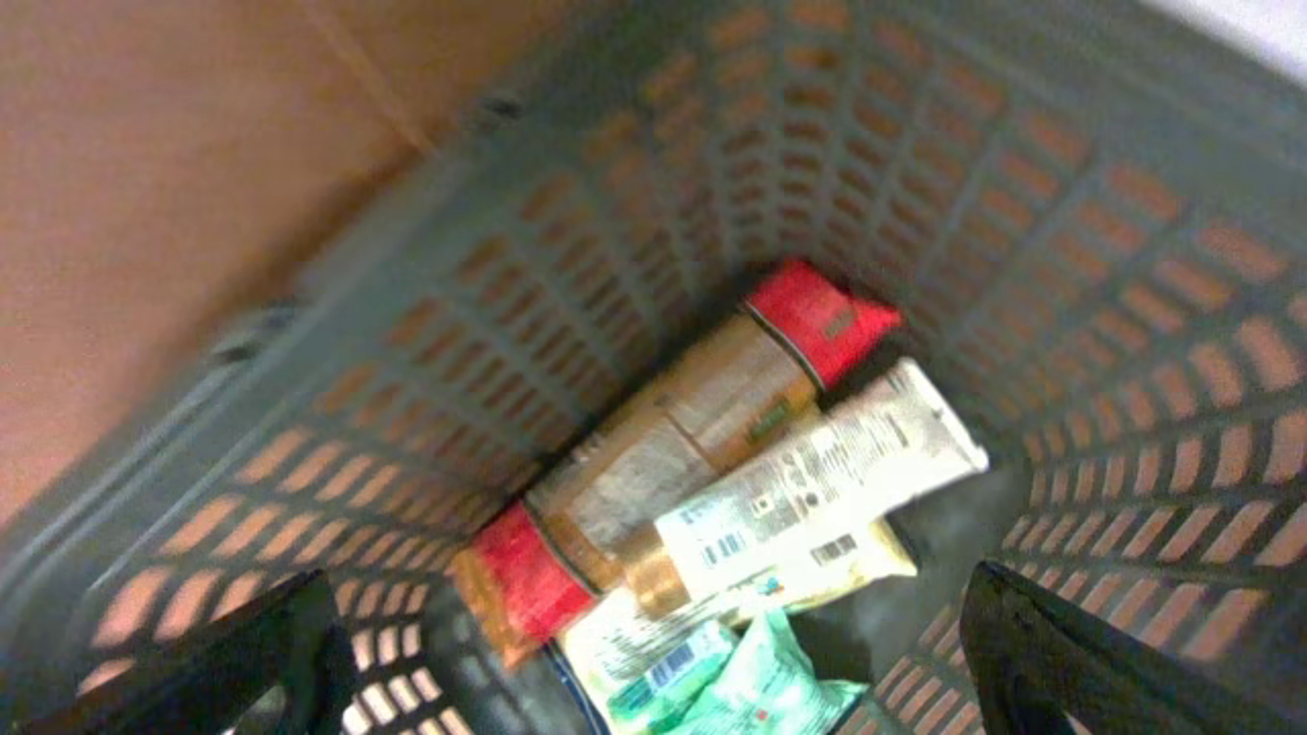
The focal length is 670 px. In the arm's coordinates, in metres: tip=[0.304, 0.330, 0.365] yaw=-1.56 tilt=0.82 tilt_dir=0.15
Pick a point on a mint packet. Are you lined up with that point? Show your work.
Mint packet: pixel (650, 703)
Going straight down, the gripper lands at: (734, 612)
Offset right in the picture: about -0.050 m
Offset up in the picture: about -0.048 m
Picture right, in the arm's axes = (cos(yaw), sin(yaw)) = (cos(-1.56), sin(-1.56)) = (0.011, -1.000)
Picture up, in the arm's axes = (-sin(yaw), cos(yaw)) = (1.000, 0.011)
Move = offset right * picture right + offset up * picture up = -0.050 * (0.011, -1.000) + (-0.048) * (1.000, 0.011) = (-0.049, 0.049) m
Target = tip + move = (0.304, 0.330) + (-0.049, 0.049) = (0.255, 0.379) m
Distance to move = sqrt((-0.049)^2 + 0.049^2) = 0.069 m
Lined up (within 0.02 m)? 0.069 >= 0.02, so no
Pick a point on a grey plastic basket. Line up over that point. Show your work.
Grey plastic basket: pixel (1024, 162)
Going straight down, the gripper lands at: (734, 612)
Offset right in the picture: about 0.124 m
Offset up in the picture: about 0.163 m
Picture right, in the arm's axes = (cos(yaw), sin(yaw)) = (cos(-1.56), sin(-1.56)) = (0.011, -1.000)
Picture up, in the arm's axes = (-sin(yaw), cos(yaw)) = (1.000, 0.011)
Move = offset right * picture right + offset up * picture up = 0.124 * (0.011, -1.000) + 0.163 * (1.000, 0.011) = (0.164, -0.122) m
Target = tip + move = (0.304, 0.330) + (0.164, -0.122) = (0.468, 0.208) m
Distance to move = sqrt(0.164^2 + (-0.122)^2) = 0.204 m
Lined up before moving (within 0.02 m)? 0.204 >= 0.02, so no
